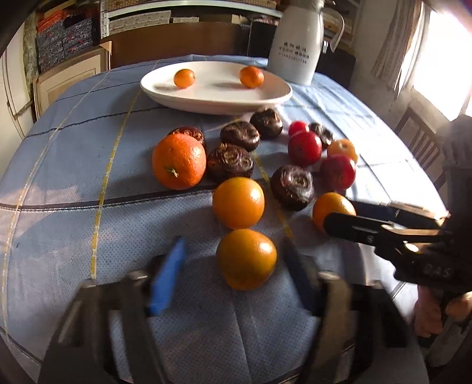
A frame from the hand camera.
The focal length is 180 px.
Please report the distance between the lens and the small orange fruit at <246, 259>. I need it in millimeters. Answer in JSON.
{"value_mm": 92}
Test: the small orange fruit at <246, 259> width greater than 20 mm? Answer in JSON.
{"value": true}
